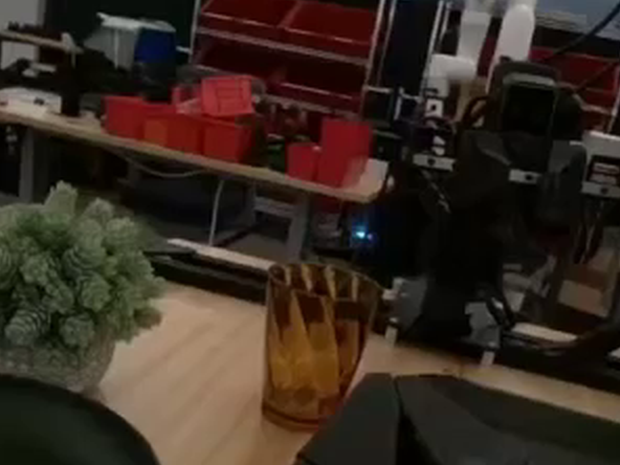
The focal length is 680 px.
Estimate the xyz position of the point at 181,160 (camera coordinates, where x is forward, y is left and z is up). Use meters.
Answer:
(2.227, 0.410, 0.227)

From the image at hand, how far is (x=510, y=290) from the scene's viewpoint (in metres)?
0.729

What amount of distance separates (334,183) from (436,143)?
1651mm

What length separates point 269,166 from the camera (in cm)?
227.8

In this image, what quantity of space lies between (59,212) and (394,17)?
11.352 ft

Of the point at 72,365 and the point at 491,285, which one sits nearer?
the point at 72,365

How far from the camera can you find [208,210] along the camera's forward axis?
3057 millimetres

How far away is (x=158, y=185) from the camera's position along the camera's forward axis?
3196 millimetres

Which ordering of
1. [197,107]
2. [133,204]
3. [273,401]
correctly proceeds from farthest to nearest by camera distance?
[133,204] > [197,107] > [273,401]

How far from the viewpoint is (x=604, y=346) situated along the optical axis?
694 millimetres

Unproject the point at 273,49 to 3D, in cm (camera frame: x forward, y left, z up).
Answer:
(376.1, 19.1, 97.5)

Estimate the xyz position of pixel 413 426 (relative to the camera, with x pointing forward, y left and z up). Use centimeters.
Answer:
(8.5, -1.3, -2.5)

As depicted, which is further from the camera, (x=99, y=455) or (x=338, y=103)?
(x=338, y=103)

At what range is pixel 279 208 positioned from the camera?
10.886ft

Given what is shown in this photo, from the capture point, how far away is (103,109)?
96.57 inches

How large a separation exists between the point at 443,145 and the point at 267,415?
26.3cm

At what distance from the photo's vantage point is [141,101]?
229.1cm

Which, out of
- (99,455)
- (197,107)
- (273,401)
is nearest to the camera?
(99,455)

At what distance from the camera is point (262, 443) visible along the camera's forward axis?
1.564 feet

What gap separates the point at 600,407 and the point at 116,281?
1.555ft

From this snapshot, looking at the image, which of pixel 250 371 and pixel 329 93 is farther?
pixel 329 93

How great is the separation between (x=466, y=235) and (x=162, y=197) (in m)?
2.626

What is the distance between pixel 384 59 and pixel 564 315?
176.7cm
